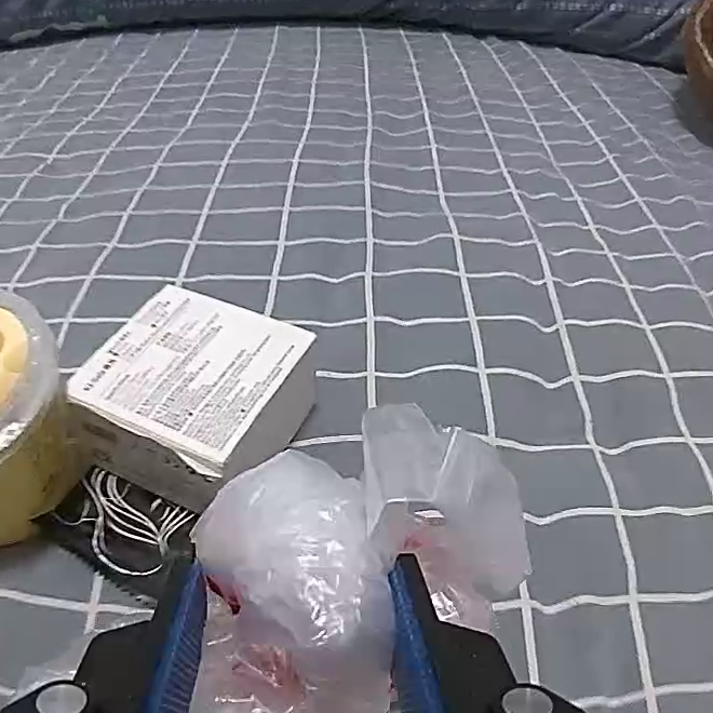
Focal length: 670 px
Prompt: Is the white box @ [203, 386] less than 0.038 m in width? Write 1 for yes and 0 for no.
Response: 0

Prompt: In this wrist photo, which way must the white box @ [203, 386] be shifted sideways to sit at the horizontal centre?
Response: right

